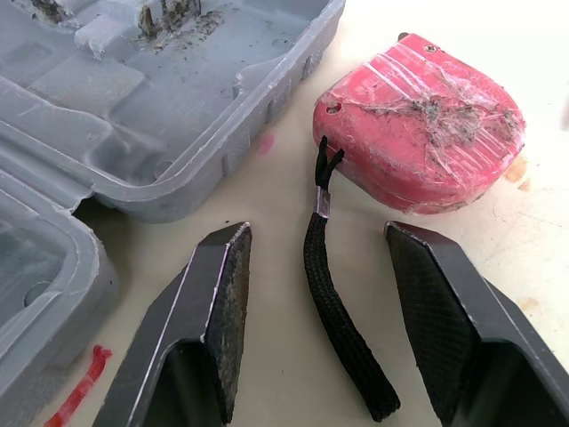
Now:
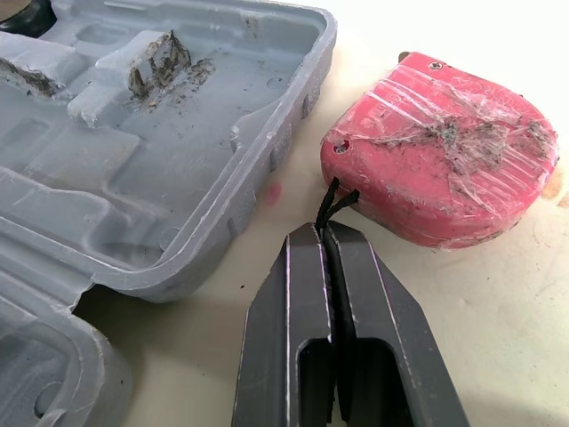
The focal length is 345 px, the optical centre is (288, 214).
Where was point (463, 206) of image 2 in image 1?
[434, 173]
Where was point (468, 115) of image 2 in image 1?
[452, 96]
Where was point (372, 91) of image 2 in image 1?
[369, 62]
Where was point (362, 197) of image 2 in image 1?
[346, 156]
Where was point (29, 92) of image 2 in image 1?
[35, 16]
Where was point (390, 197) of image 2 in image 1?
[371, 157]
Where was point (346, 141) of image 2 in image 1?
[338, 104]
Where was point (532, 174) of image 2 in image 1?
[499, 154]
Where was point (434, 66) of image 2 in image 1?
[429, 49]
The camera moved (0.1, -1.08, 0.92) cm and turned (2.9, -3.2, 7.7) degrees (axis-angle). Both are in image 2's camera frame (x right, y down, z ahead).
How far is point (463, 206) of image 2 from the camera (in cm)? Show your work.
In image 1: (434, 173)
Lens distortion: small
With the camera's turn undone = (434, 173) rotated by (-2.9, 3.2, -7.7) degrees = (450, 169)
Shift in y = 169 − 206 = -37 px
Pixels from centre = 169 − 214 = -45 px
Depth = (focal length × move down − pixels from centre × move ahead) / shift = (345 × (-1.08) − (-45) × 0.92) / (-37) = (-372.6 − (-41.4)) / (-37) = -331.2 / (-37) = 9.0 cm
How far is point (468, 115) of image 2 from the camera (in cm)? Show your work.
In image 1: (452, 96)
Lens distortion: small
With the camera's turn undone = (452, 96) rotated by (-2.9, 3.2, -7.7) degrees = (457, 90)
Shift in y = 90 − 115 = -25 px
Pixels from centre = 90 − 214 = -124 px
Depth = (focal length × move down − pixels from centre × move ahead) / shift = (345 × (-1.08) − (-124) × 0.92) / (-25) = (-372.6 − (-114.08)) / (-25) = -258.52 / (-25) = 10.3 cm
